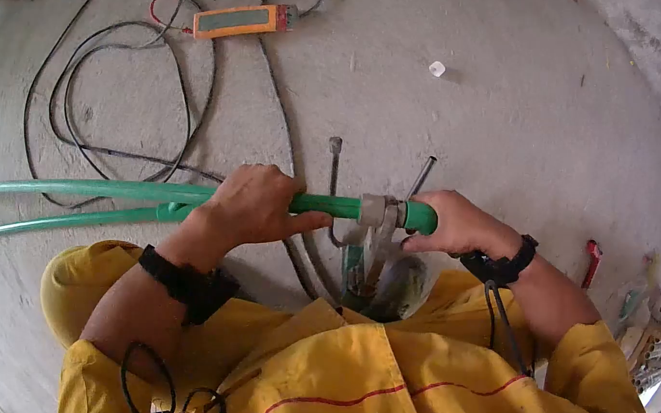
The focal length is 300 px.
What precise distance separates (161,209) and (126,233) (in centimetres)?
13.2

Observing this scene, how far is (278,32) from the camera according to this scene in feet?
1.611

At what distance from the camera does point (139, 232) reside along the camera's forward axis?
1.778ft

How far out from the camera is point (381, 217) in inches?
13.61

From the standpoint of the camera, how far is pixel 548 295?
0.265 metres

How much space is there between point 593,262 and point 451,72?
0.777 metres

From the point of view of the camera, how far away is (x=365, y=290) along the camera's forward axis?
1.460 feet

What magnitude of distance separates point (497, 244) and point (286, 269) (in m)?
0.412

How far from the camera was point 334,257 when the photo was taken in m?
0.604

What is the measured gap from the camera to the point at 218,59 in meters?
0.494

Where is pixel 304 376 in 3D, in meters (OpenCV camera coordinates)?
(-0.023, 0.134, 0.208)

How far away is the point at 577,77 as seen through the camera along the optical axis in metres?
0.556

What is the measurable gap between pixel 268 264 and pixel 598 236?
38.48 inches

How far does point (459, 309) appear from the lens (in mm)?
411

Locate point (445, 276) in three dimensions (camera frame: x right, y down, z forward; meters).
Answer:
(0.218, 0.132, 0.526)

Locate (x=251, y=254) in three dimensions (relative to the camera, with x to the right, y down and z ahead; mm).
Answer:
(-164, 98, 592)
